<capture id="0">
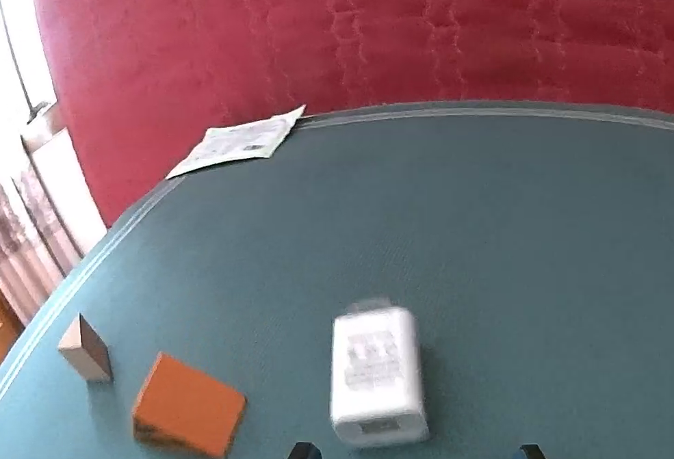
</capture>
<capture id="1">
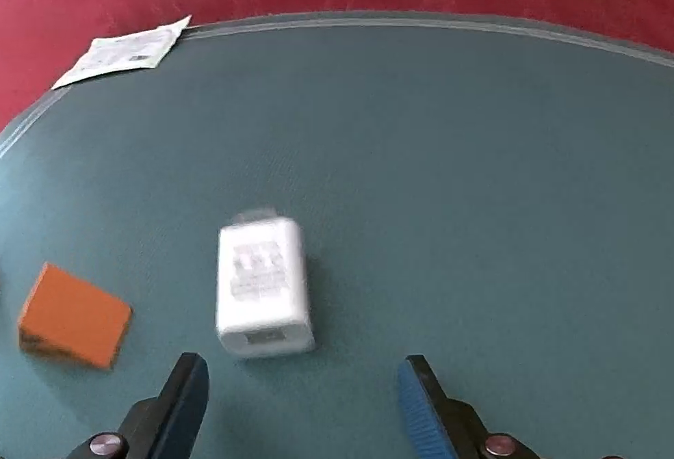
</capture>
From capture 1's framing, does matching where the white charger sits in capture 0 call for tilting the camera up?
yes
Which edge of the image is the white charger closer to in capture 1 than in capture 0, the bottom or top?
top
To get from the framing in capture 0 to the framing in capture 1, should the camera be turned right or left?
right
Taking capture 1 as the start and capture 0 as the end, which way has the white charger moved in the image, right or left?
right
